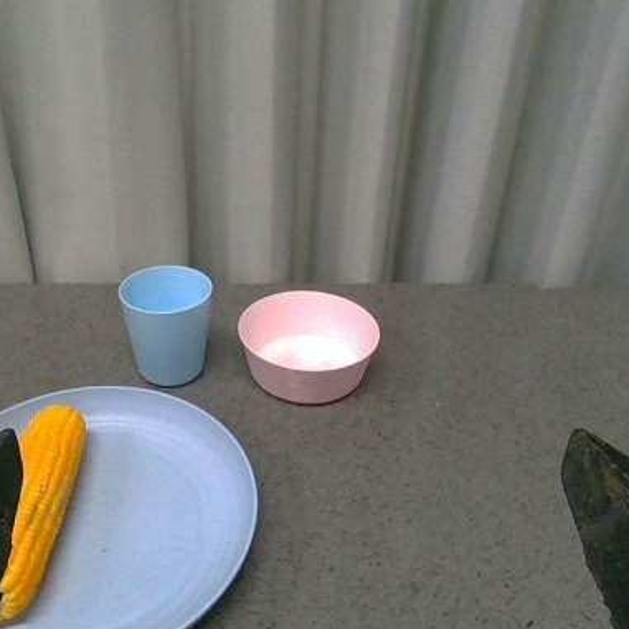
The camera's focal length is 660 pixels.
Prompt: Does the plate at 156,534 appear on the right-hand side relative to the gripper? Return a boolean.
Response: False

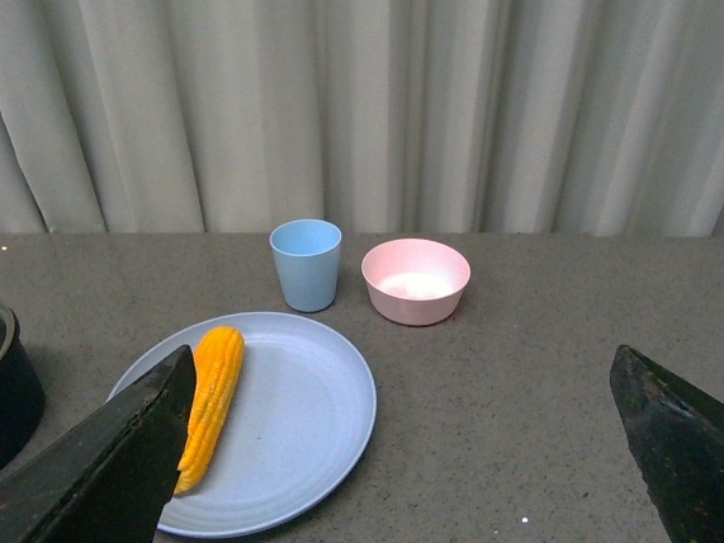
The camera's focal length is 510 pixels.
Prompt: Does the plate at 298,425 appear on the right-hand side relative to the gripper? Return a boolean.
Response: False

